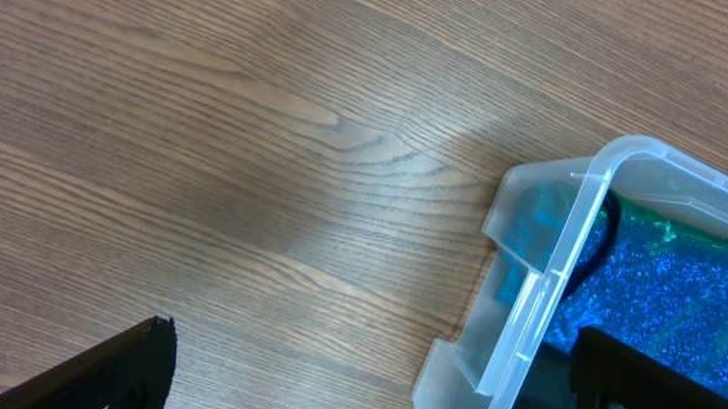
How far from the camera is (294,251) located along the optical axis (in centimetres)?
33.5

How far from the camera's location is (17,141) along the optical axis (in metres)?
0.298

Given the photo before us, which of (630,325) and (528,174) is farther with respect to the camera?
(630,325)

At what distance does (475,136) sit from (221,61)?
0.693ft

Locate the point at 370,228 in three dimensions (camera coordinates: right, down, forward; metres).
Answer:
(0.006, 0.020, 0.341)

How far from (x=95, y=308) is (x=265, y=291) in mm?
130

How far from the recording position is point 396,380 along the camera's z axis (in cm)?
36.3

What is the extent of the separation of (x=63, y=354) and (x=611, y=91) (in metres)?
0.504

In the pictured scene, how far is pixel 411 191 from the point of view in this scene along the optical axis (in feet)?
1.121

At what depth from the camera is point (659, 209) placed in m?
0.326

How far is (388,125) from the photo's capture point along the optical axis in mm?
332

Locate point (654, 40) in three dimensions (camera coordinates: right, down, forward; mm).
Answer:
(258, -146, 352)

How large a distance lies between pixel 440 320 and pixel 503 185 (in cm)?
13.0

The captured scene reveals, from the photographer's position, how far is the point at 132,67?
301mm

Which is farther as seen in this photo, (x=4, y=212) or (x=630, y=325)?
(x=630, y=325)

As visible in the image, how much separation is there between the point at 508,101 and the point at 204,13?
250mm

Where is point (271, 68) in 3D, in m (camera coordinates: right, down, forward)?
(-0.071, -0.105, 0.314)

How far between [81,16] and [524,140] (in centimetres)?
35.5

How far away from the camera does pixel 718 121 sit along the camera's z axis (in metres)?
0.371

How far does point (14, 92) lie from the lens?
293mm
